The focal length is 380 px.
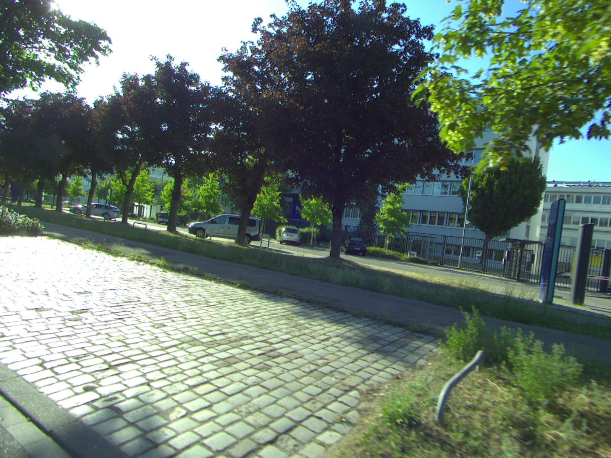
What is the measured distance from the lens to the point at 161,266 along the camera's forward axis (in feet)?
33.0

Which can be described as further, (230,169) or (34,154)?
(34,154)

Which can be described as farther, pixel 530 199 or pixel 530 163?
pixel 530 199

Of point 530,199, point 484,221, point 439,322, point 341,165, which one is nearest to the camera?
point 439,322

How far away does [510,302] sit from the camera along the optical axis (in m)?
8.11

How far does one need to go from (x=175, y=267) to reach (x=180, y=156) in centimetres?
1388

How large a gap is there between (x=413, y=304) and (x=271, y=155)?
12.7m

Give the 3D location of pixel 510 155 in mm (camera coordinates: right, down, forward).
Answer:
(1855, -641, 3346)

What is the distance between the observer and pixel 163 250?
13801mm

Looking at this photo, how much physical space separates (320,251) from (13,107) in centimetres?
3997

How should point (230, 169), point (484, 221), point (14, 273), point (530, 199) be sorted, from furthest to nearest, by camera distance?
point (484, 221) → point (530, 199) → point (230, 169) → point (14, 273)

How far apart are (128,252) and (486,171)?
1117cm

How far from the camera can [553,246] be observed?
11.3 m

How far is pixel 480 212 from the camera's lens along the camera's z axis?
35.4 meters

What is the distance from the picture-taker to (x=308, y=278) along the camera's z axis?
10596 millimetres

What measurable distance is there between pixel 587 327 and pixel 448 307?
2.82m

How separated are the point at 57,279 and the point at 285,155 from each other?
33.2ft

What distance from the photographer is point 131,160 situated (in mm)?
28044

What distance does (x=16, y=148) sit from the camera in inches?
1498

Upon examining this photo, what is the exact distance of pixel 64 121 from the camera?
30811mm

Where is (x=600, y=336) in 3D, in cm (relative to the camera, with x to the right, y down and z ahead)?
(571, 199, 700)

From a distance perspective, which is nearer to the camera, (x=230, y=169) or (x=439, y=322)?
(x=439, y=322)

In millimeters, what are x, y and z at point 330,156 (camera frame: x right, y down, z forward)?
(1018, -2781, 15151)
